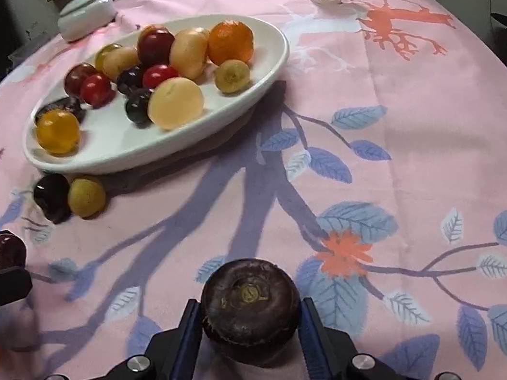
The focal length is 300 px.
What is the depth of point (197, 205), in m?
0.171
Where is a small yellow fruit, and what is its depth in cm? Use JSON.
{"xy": [86, 190], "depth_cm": 16.5}
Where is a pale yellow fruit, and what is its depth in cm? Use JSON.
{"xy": [177, 99], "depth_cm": 17.3}
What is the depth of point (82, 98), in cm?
23.3
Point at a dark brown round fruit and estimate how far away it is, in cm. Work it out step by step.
Location: (249, 301)
Opposite edges: (214, 272), (285, 344)
Size in pixels = √((285 − 214)² + (344 − 272)²) = 101 px
Actual size ≈ 4.1 cm
Depth = focal length × actual size ÷ size in pixels = 300 × 4.1 ÷ 101 = 12.2 cm
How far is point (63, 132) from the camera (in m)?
0.190
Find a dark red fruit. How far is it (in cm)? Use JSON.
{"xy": [97, 88], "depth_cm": 22.7}
